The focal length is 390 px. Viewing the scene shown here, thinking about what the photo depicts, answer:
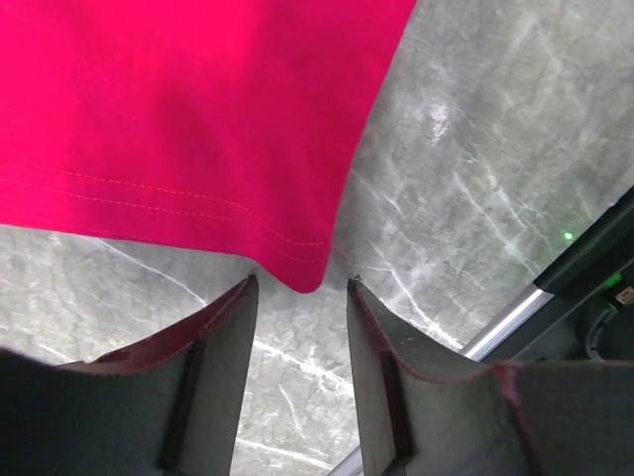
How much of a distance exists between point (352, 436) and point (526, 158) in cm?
19.3

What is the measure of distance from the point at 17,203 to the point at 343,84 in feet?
0.348

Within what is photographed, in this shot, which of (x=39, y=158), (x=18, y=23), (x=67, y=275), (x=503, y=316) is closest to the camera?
(x=18, y=23)

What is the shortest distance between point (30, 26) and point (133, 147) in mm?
35

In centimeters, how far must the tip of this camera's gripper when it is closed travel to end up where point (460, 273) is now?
6.6

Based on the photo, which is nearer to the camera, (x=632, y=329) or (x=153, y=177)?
(x=153, y=177)

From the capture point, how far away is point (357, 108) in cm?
11.1

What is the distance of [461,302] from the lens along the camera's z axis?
17.0cm

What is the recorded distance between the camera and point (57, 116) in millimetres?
105

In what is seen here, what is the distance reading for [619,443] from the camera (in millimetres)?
29

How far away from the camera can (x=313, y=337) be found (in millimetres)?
175

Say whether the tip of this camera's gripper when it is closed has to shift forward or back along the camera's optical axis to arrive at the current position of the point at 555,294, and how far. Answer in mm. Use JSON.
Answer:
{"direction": "forward", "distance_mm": 19}

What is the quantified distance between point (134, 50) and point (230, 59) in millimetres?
24

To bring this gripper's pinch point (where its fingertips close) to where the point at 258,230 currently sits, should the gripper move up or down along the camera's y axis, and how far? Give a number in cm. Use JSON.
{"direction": "up", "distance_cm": 2.1}

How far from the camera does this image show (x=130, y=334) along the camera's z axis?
16.4 cm

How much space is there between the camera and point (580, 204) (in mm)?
141

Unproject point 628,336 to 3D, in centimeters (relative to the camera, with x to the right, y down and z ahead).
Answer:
(12.1, 3.7, 14.8)

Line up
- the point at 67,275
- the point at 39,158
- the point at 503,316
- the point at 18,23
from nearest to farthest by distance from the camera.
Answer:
the point at 18,23 < the point at 39,158 < the point at 67,275 < the point at 503,316

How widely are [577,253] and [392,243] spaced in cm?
7.7

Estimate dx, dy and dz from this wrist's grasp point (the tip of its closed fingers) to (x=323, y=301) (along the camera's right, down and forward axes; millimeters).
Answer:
(9, 8, 12)

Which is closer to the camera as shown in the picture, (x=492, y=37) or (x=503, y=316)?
(x=492, y=37)

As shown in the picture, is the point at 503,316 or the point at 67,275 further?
the point at 503,316

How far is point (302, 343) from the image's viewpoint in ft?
0.581

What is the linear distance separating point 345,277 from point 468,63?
8.4 centimetres

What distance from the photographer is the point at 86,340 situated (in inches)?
6.43

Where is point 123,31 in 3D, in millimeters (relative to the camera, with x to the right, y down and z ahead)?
(-47, -52, 95)

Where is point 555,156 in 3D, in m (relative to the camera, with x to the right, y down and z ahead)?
(0.079, -0.028, 0.127)
